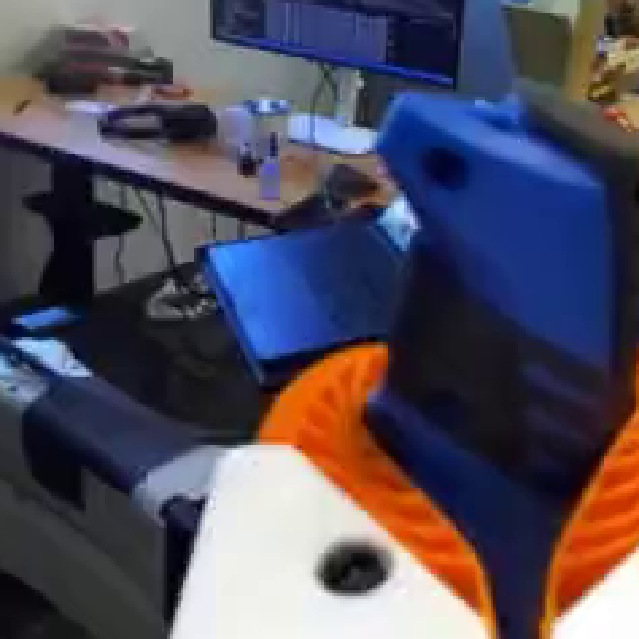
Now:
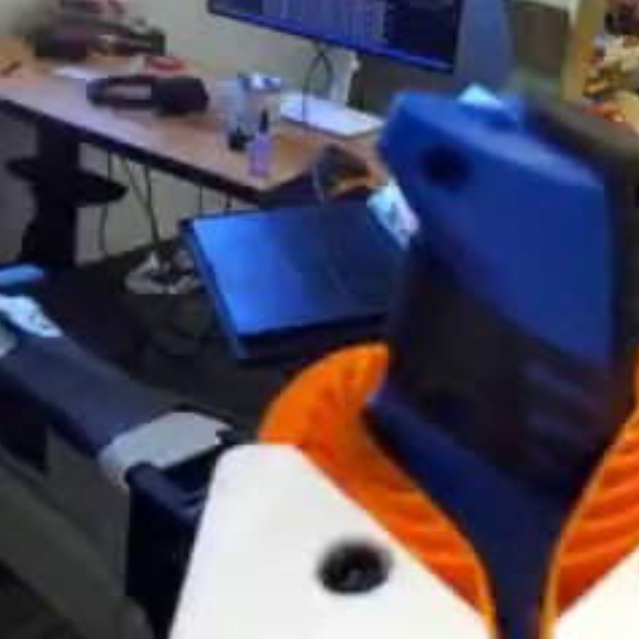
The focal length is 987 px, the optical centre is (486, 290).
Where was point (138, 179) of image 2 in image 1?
[152, 208]
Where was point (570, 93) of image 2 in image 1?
[573, 97]
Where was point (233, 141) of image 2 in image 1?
[243, 166]
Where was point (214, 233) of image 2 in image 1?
[229, 258]
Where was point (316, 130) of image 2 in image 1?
[325, 150]
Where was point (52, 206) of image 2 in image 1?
[69, 239]
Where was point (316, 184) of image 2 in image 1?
[327, 204]
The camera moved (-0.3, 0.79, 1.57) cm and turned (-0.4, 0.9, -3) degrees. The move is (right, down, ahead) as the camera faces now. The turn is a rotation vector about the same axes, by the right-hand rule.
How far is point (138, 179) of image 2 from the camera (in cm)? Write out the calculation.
Same point in image 1: (152, 208)
Lens distortion: small
Without the rotation = (152, 208) rotated by (0.4, -0.9, 3) degrees = (139, 183)
Disparity in y = 183 − 179 = 4 px, too small to triangulate
Estimated depth ≈ 295.2 cm
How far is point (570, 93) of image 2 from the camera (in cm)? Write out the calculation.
Same point in image 1: (573, 97)
Lens distortion: small
Without the rotation = (573, 97) rotated by (0.4, -0.9, 3) degrees = (568, 95)
Disparity in x = 568 − 570 = -2 px, too small to triangulate
Estimated depth ≈ 250.1 cm
